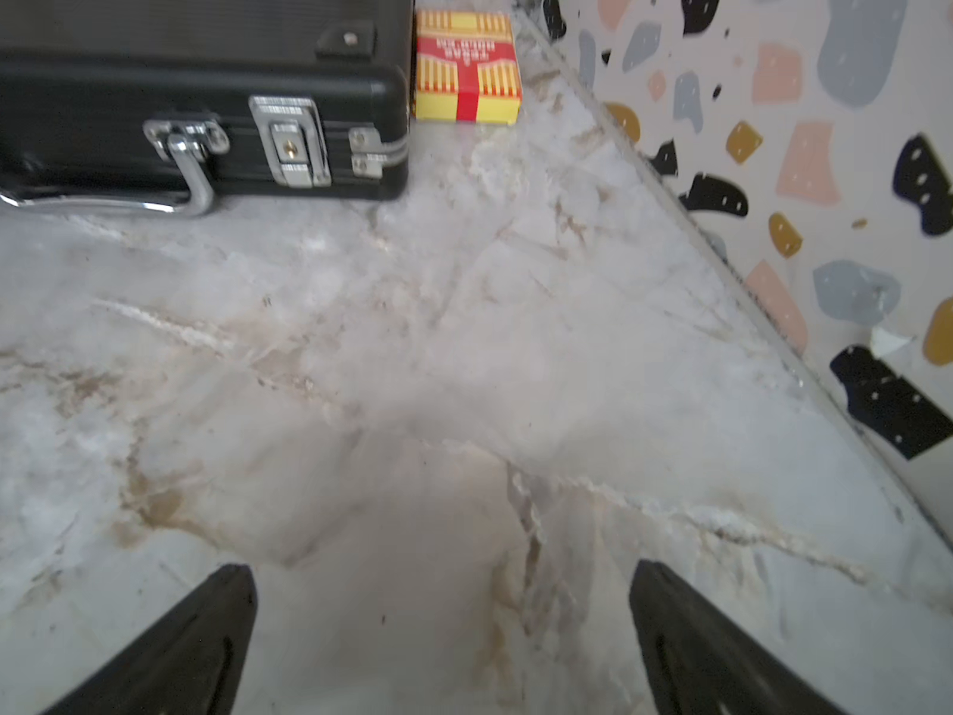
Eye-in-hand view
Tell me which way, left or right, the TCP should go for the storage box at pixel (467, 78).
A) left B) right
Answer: B)
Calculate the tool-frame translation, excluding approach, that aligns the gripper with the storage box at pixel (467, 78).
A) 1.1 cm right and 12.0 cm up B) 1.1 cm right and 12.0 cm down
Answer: A)
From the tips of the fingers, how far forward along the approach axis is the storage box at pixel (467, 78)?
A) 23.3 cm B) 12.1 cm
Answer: A)
